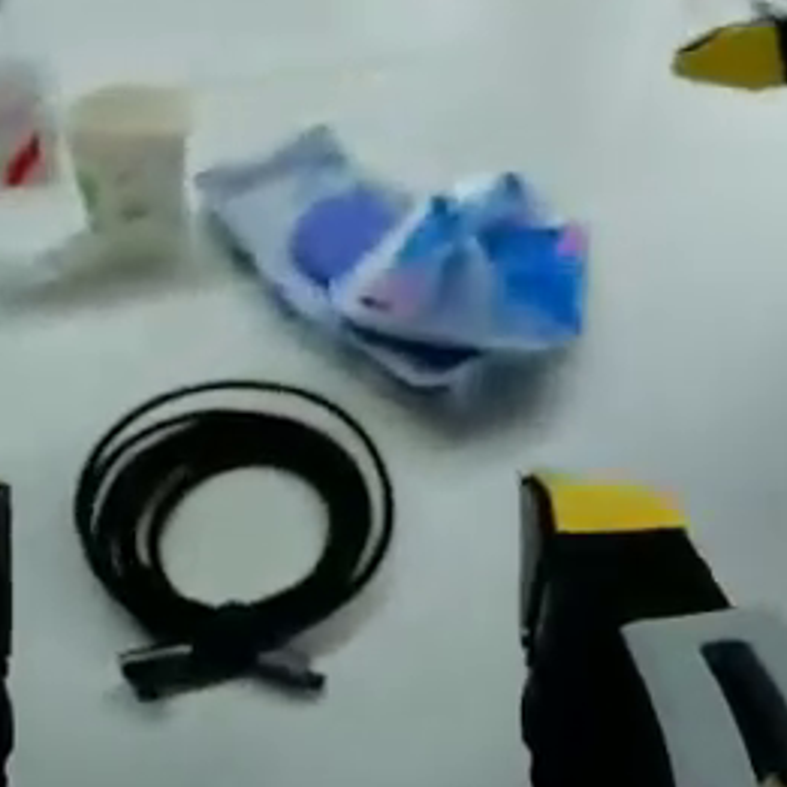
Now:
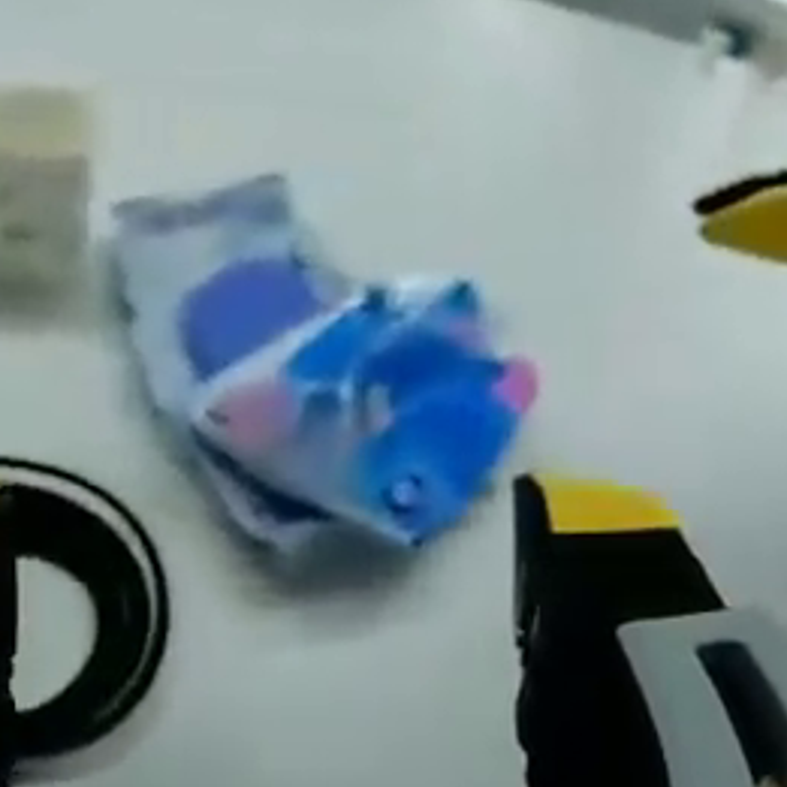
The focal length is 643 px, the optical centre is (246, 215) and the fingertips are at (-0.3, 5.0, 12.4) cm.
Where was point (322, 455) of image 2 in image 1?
[463, 308]
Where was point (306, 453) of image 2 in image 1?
[447, 311]
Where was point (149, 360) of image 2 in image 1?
[281, 286]
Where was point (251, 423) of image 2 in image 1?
[399, 299]
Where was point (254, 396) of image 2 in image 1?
[390, 281]
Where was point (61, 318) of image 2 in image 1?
[181, 279]
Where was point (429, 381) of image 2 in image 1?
[510, 250]
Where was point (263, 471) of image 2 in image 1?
[418, 334]
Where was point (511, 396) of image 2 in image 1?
[572, 251]
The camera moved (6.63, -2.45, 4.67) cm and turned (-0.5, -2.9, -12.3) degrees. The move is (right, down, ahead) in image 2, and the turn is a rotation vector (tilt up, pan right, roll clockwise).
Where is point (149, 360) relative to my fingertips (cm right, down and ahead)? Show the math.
Match in image 1: (281, 286)
Lens distortion: small
Corrected for the turn = (281, 286) rotated by (0.5, 2.9, 12.3) degrees = (298, 290)
Disparity in x = 298 - 149 = 149 px
Pixels from centre = 298 - 246 = 52 px
Depth = (focal length * move right - pixels from centre * move ahead) / disparity = (643 * 6.63 - 52 * 4.67) / 149 = (4263.09 - 242.84) / 149 = 4020.25 / 149 = 27.0 cm
Right of the camera ≈ -4.2 cm
Down from the camera ≈ 6.2 cm
Offset = (right, down, depth) - fingertips = (-4.2, 6.2, 27.0) - (-0.3, 5.0, 12.4) = (-3.9, 1.2, 14.6) cm
Between the fingers? no
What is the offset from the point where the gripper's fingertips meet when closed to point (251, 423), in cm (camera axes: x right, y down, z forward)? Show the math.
Match in image 1: (399, 299)
Lens distortion: small
Corrected for the turn = (399, 299) rotated by (0.5, 2.9, 12.3) degrees = (412, 329)
Disparity in x = 412 - 251 = 161 px
Pixels from centre = 412 - 246 = 166 px
Depth = (focal length * move right - pixels from centre * move ahead) / disparity = (643 * 6.63 - 166 * 4.67) / 161 = (4263.09 - 775.22) / 161 = 3487.87 / 161 = 21.7 cm
Right of the camera ≈ 0.2 cm
Down from the camera ≈ 7.3 cm
Offset = (right, down, depth) - fingertips = (0.2, 7.3, 21.7) - (-0.3, 5.0, 12.4) = (0.5, 2.3, 9.3) cm
Between the fingers? no
